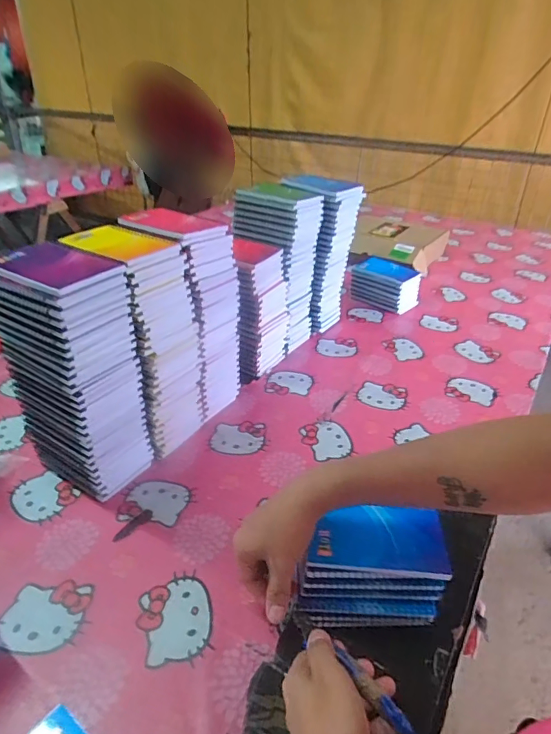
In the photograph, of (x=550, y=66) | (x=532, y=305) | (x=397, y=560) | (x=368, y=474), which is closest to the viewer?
(x=368, y=474)

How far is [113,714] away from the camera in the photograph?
39.3 cm

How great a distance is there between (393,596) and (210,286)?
0.424 meters

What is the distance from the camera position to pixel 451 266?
1321 millimetres

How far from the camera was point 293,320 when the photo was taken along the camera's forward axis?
2.836 ft

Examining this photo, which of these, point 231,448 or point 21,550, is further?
point 231,448

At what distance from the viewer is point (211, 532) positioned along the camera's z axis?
54.7cm

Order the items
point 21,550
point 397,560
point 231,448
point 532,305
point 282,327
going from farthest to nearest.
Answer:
point 532,305 > point 282,327 > point 231,448 > point 21,550 > point 397,560

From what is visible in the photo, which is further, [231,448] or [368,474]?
[231,448]

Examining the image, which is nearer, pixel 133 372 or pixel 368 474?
pixel 368 474

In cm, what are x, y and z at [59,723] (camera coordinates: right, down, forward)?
(-15.5, 25.6, 33.3)

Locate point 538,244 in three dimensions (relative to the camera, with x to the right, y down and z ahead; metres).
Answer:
(0.894, -0.416, 1.576)

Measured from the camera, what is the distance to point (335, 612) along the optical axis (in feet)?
1.450

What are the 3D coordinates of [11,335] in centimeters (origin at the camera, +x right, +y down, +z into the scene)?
(-28.9, -3.5, 50.7)

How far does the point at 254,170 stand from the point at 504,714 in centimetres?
215.4

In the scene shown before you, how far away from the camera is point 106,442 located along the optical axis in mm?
556

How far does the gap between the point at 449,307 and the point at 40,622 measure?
0.996 metres

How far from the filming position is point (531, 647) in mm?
1327

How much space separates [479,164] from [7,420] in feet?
5.928

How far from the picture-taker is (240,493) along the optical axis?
60.1 cm

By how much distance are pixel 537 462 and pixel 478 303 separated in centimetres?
85.1

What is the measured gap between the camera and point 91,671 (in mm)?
420

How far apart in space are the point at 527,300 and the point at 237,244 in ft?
2.666
